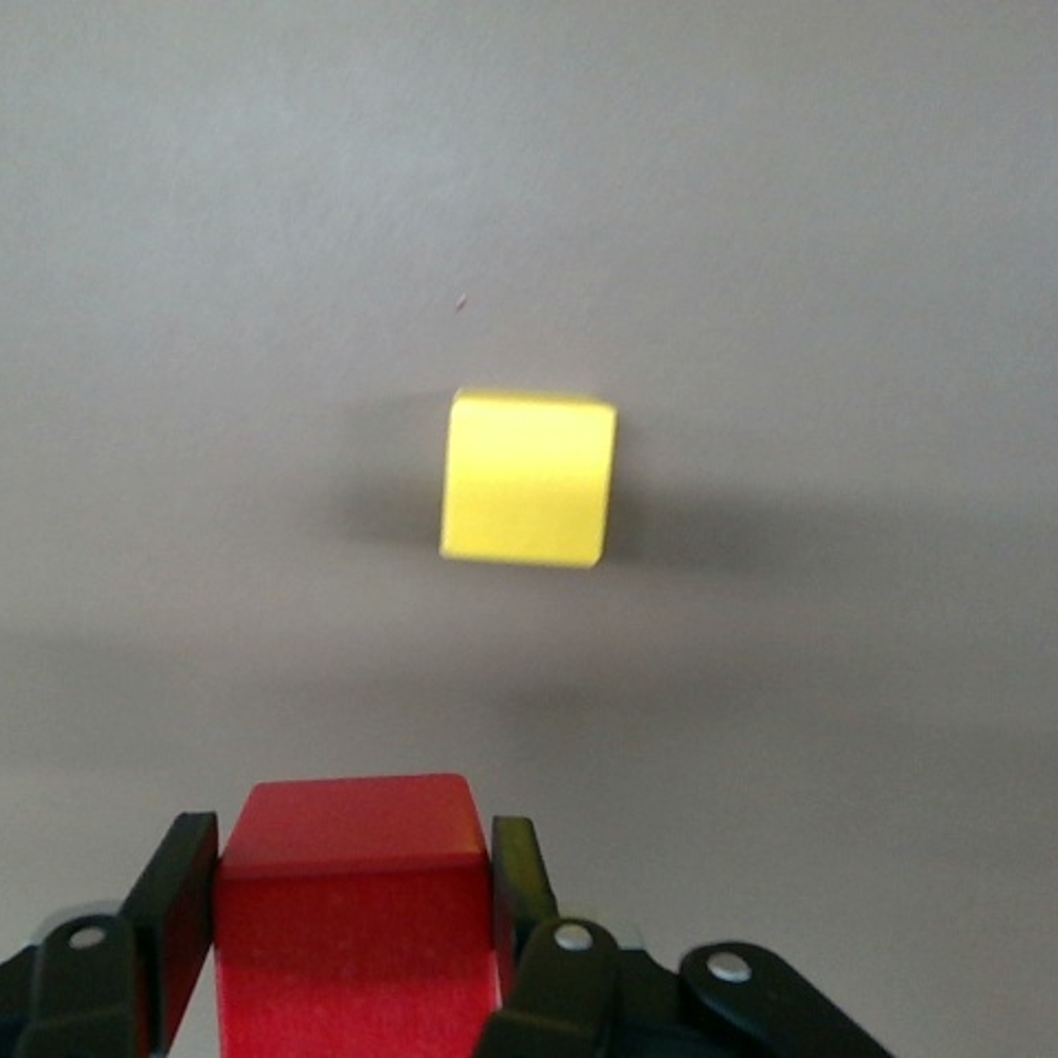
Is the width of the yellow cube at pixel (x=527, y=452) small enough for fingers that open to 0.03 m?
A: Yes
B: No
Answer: B: No
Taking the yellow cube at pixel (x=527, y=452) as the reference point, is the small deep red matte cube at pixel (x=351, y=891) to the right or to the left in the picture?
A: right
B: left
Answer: B: left
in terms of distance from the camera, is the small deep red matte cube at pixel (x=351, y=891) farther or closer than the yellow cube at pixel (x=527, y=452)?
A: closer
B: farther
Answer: A: closer
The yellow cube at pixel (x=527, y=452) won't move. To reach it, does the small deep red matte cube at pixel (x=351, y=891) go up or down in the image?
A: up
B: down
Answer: A: up
